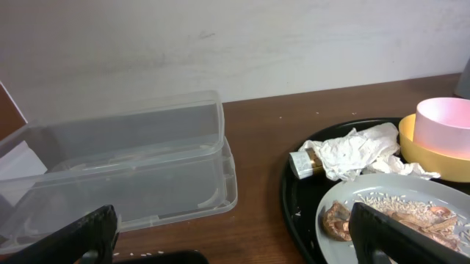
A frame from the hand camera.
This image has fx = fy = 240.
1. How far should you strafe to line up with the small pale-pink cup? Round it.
Just about 10 in to the right.
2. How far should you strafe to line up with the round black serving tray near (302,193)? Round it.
Just about 4 in to the right.
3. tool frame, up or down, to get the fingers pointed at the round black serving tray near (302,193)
The gripper should go down.
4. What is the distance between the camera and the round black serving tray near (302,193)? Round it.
13 in, roughly.
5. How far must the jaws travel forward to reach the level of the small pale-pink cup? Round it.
7 in along the approach axis.
